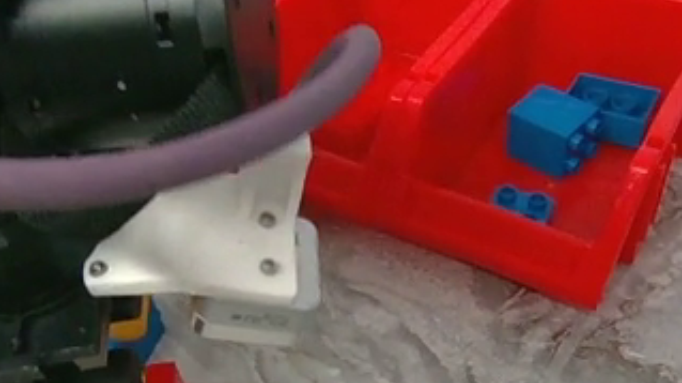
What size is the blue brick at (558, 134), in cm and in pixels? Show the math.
True size ~ 5.2 cm
Edges: (509, 113), (595, 150)
Size in pixels = sqrt((595 - 509)**2 + (150 - 113)**2) = 94 px
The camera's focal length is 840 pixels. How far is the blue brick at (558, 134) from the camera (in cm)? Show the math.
Depth = focal length * true size / size in pixels = 840 * 5.2 / 94 = 46.5 cm
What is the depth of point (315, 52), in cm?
53.0
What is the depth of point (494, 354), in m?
0.402
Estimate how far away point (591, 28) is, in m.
0.469
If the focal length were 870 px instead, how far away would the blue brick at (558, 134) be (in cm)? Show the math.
Depth = focal length * true size / size in pixels = 870 * 5.2 / 94 = 48.1 cm
